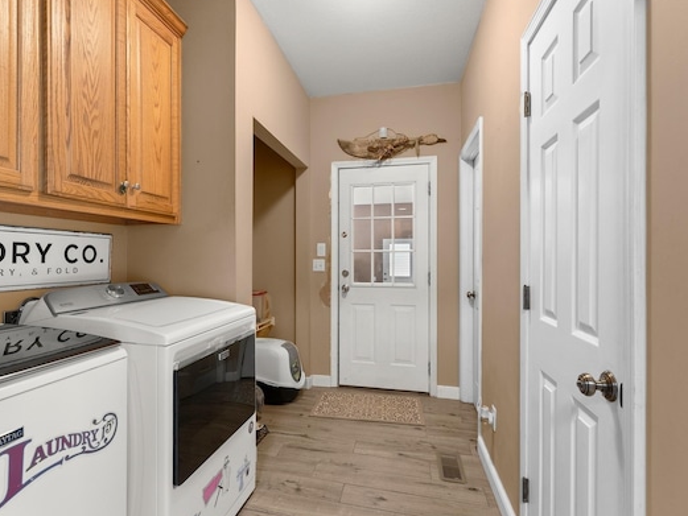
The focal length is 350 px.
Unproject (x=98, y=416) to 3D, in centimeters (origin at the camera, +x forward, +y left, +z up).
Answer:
(100, 73, -47)

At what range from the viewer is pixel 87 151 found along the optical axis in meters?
1.34

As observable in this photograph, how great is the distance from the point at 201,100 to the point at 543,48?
5.20 ft

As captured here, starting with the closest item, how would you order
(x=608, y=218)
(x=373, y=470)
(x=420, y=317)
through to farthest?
(x=608, y=218) → (x=373, y=470) → (x=420, y=317)

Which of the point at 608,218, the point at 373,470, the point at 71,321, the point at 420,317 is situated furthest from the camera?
the point at 420,317

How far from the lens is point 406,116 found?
3.23 metres

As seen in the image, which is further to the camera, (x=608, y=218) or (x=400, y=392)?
(x=400, y=392)

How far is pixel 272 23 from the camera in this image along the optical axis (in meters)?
2.27

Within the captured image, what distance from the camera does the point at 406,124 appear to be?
3.23 meters

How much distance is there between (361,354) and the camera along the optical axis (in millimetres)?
3331

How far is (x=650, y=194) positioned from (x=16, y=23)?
5.93ft

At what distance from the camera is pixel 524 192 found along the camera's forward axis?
148cm

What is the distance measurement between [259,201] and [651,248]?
3175 millimetres

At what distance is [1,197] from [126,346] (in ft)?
1.99

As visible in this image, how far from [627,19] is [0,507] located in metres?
1.76

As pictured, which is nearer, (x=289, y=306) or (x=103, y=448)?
(x=103, y=448)

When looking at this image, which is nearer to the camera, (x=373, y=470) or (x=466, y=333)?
(x=373, y=470)

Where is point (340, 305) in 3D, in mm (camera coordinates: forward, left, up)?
(3361, 48, -454)

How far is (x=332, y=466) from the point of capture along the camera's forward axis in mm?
2096

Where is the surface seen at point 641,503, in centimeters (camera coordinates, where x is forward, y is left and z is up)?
(77, -61, -51)

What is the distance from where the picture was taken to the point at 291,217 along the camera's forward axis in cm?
344

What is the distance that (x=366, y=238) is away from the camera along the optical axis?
3334 mm

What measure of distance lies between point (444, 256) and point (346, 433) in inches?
65.8
